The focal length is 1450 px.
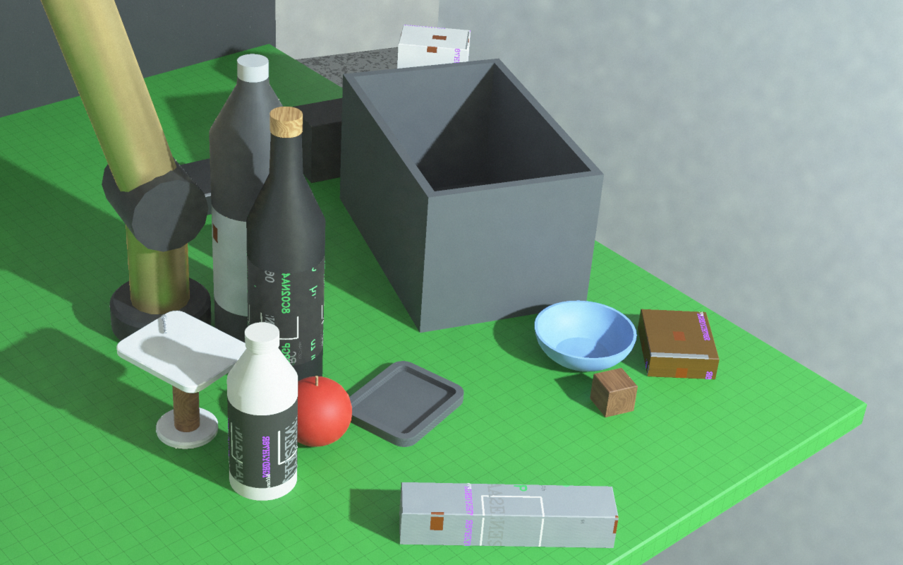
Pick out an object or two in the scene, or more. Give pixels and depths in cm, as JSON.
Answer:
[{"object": "box", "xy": [507, 515], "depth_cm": 129.4}, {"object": "bottle", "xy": [262, 417], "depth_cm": 129.1}]

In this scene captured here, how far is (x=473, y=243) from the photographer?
1.54 m

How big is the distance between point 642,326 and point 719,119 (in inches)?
21.57

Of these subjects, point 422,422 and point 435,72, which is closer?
point 422,422

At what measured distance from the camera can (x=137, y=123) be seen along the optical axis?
1.39m

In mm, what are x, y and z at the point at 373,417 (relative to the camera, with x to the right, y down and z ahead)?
(-78, 134, 1452)

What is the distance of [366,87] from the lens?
68.19 inches

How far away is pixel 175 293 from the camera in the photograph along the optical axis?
151.6 centimetres

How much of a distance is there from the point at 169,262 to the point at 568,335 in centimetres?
43.5

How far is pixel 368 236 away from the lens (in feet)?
5.64

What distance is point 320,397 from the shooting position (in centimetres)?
137.9

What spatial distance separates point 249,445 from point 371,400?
19.5 centimetres

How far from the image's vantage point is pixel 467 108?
1.80 meters

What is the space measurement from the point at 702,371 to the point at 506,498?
331mm

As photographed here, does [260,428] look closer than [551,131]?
Yes

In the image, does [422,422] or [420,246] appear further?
[420,246]

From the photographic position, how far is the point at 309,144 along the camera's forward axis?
181.8 centimetres

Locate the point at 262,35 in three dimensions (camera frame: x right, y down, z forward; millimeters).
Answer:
(-282, -368, 2171)
